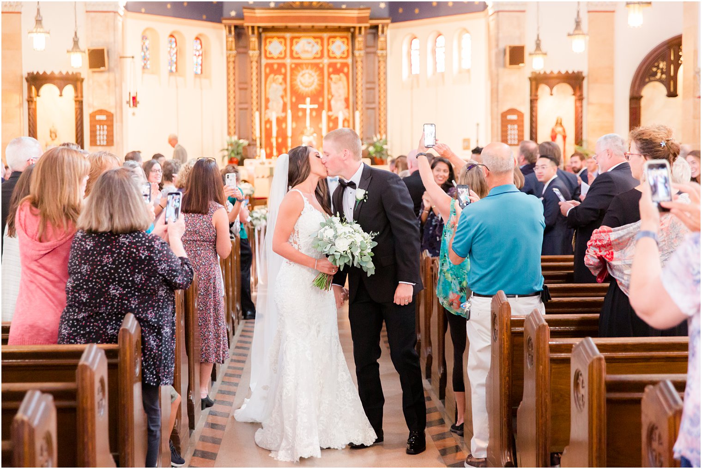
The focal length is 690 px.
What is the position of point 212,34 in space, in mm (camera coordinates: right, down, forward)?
(-3327, -4800, 16578)

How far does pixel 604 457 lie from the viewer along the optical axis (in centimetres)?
230

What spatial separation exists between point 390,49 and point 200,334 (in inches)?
523

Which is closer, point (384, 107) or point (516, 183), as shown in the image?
point (516, 183)

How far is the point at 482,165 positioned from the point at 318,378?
1.53 metres

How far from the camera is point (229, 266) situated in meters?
7.07

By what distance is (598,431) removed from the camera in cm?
230

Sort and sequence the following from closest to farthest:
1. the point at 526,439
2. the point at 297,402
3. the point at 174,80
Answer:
the point at 526,439 → the point at 297,402 → the point at 174,80

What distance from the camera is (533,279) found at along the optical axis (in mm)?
3645

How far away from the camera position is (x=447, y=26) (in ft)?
52.4

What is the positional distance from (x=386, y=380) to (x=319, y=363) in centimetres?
172

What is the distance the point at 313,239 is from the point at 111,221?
1.35 meters

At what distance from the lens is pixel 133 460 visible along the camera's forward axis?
9.09ft

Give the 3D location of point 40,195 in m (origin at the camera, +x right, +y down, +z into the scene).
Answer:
(-1.41, -0.18, 3.13)

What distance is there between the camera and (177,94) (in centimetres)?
1622

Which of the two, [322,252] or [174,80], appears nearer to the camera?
[322,252]

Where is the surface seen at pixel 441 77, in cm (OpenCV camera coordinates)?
(213, -371, 1633)

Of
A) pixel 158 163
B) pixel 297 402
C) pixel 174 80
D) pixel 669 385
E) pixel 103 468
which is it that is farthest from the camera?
pixel 174 80

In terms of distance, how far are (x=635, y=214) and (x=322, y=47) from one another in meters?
14.4

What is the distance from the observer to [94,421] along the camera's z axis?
2.27 meters

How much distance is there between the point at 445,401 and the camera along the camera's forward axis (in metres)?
4.95

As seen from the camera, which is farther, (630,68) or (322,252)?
(630,68)

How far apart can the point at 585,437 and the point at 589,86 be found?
12.4 m
